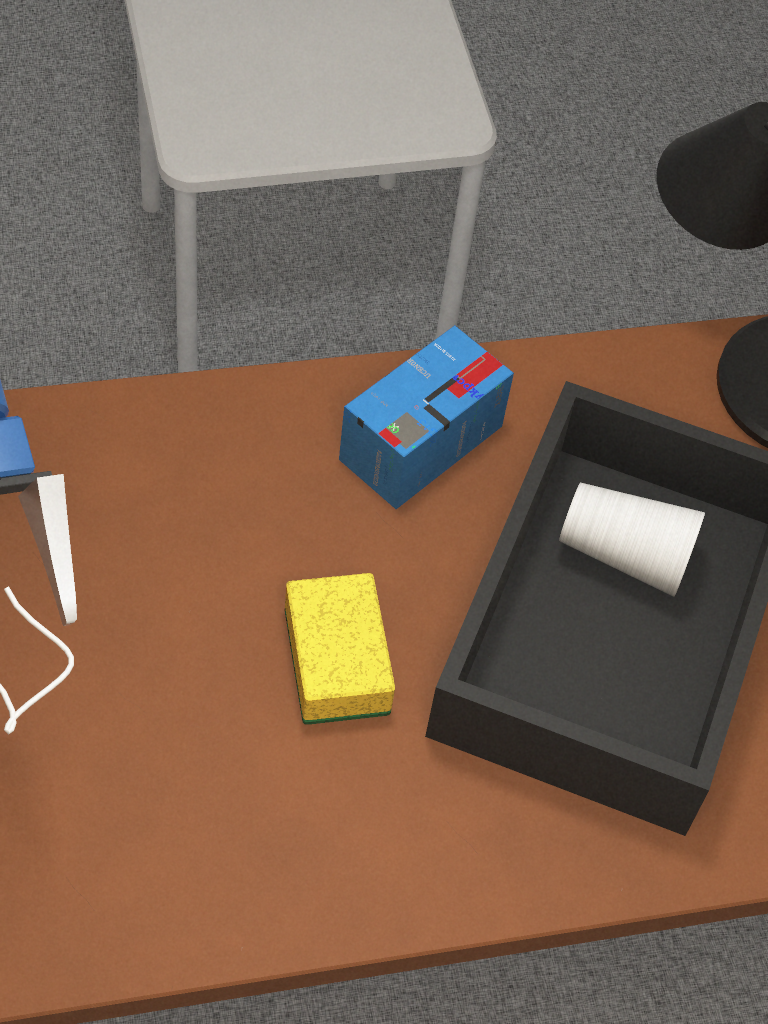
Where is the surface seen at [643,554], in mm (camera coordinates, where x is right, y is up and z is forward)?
(196, -32, 1374)

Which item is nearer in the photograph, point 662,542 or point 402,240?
point 662,542

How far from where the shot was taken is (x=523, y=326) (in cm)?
277.8

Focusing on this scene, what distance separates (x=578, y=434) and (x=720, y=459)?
116 millimetres

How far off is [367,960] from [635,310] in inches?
68.64

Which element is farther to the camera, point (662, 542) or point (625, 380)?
point (625, 380)

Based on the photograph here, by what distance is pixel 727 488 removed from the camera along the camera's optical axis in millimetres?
1446

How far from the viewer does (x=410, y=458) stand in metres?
1.40

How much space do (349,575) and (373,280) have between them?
1502 millimetres

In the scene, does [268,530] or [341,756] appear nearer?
[341,756]

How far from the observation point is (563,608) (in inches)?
55.17

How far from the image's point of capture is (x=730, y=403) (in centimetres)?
151.5

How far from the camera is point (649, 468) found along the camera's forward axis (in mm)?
1463

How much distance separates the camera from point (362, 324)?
2754mm

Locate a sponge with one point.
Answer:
(338, 648)

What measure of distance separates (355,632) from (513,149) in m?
1.81

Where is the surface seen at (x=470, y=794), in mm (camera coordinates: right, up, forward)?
(62, -203, 1309)

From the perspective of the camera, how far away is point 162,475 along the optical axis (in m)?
1.45
